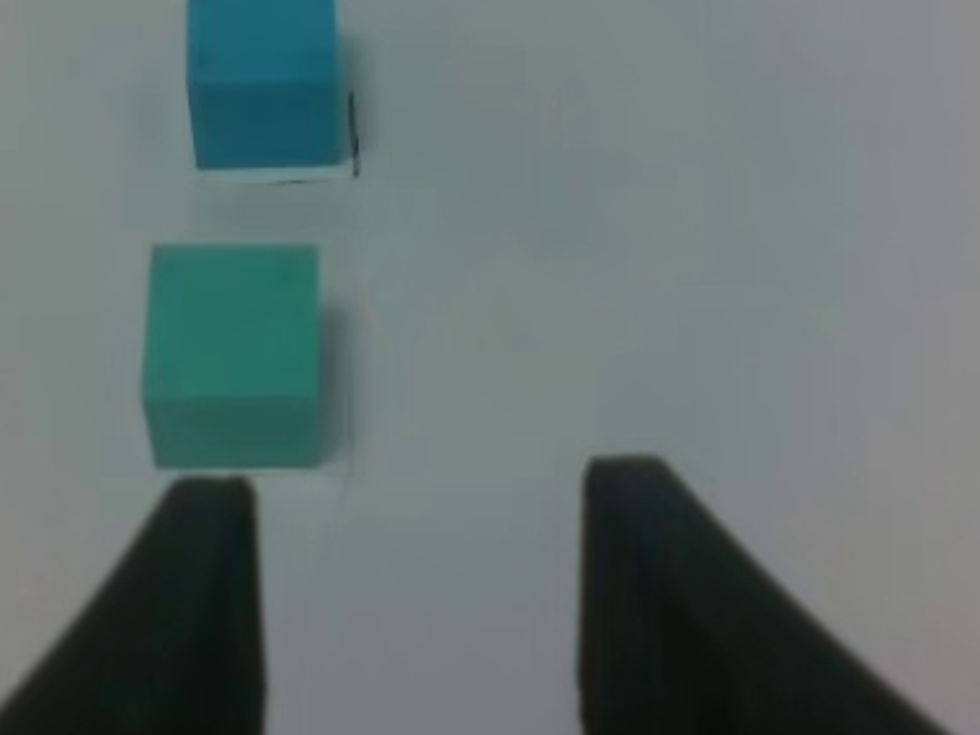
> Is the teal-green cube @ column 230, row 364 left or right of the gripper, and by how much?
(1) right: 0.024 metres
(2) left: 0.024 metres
2
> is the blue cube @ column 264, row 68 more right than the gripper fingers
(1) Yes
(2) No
2
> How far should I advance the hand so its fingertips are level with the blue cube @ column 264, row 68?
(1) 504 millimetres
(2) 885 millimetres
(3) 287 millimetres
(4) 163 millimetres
3
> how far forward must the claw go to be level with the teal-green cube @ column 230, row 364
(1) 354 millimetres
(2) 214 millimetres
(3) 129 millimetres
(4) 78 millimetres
2
